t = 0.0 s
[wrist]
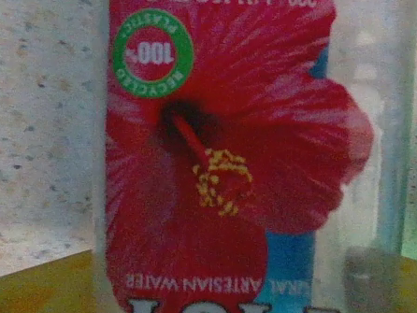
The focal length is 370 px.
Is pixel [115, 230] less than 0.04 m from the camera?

No

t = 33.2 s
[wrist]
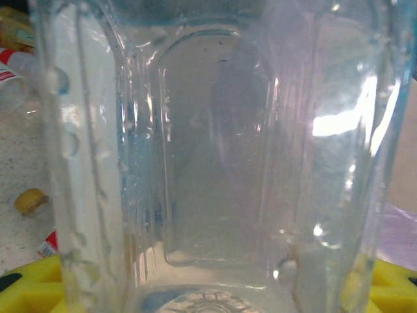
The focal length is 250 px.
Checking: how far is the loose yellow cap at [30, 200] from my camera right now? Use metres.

0.285 m

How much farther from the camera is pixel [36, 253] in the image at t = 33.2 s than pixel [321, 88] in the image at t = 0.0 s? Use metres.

0.238 m

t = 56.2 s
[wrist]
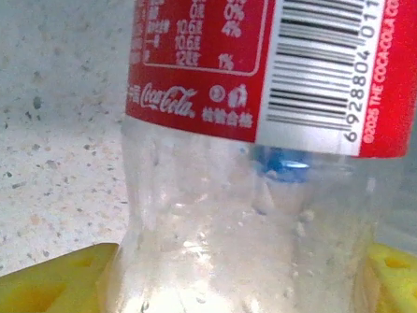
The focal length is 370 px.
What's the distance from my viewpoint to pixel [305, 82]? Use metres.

0.064 m

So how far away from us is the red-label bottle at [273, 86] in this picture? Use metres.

0.064 m

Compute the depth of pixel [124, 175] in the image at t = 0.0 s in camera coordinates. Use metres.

0.063 m

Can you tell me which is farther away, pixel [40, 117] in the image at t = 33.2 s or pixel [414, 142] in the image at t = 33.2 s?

Pixel [40, 117] in the image at t = 33.2 s

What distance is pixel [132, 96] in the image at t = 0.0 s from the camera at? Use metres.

0.061 m

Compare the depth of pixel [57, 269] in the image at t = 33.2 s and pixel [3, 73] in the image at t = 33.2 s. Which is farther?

Pixel [3, 73] in the image at t = 33.2 s

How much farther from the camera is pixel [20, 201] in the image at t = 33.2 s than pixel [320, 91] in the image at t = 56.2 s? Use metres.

0.219 m

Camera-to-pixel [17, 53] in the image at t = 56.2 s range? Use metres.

0.160 m

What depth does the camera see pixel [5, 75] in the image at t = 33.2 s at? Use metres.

0.323 m

